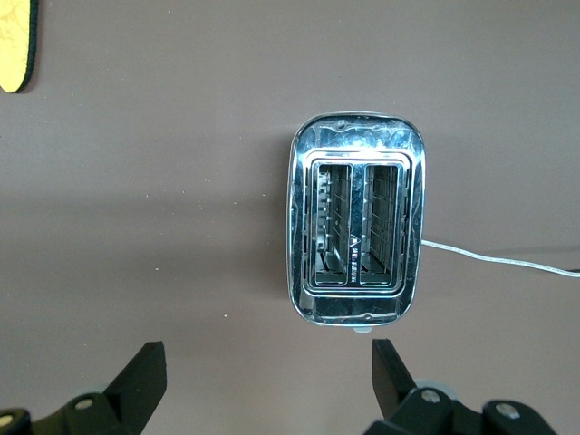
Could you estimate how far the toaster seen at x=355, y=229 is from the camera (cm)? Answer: 40.0 centimeters
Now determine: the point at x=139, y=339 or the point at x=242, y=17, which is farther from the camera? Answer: the point at x=139, y=339
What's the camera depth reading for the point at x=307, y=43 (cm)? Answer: 53.2 centimeters
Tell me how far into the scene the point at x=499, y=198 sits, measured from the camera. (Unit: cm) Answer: 56.9 centimeters
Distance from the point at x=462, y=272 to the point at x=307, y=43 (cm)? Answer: 44.9 centimeters
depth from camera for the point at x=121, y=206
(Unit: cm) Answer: 56.8 centimeters
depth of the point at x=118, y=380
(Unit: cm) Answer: 11.8 centimeters
